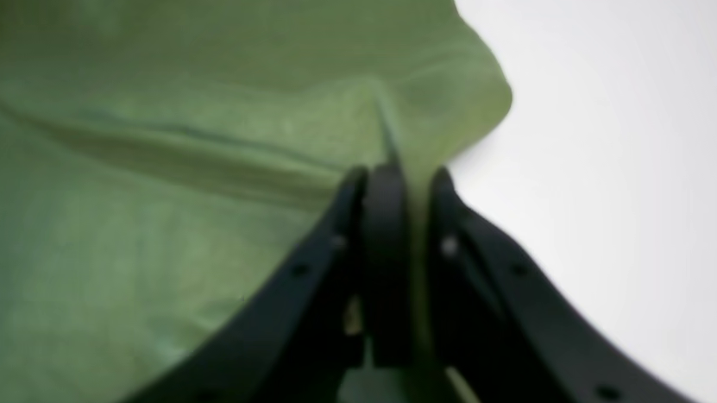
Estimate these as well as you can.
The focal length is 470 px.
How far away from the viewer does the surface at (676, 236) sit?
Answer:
16.4 cm.
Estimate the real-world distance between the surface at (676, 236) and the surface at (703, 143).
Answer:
3.7 cm.
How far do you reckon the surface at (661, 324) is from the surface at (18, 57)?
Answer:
23.7 cm.
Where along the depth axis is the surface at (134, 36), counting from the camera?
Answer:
16.3 cm.
